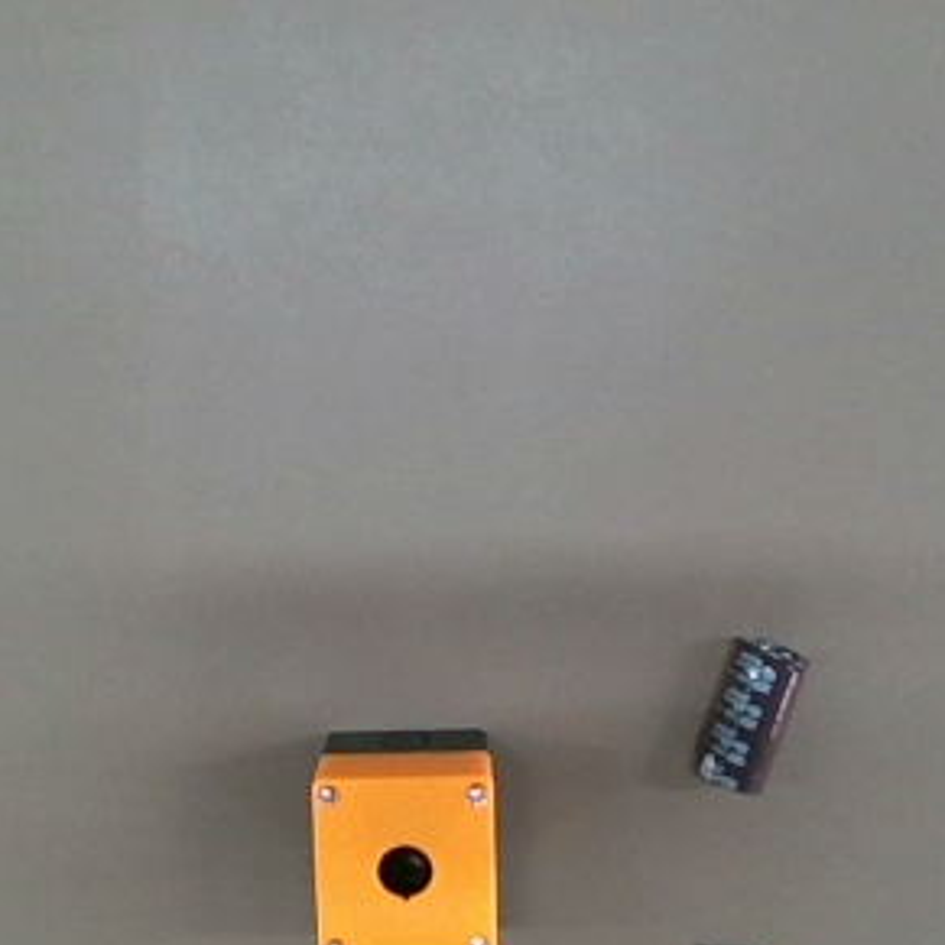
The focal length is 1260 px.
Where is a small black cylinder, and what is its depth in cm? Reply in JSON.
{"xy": [755, 709], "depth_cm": 53.0}
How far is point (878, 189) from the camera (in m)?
0.518
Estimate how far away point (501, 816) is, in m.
0.564
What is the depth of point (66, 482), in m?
0.543
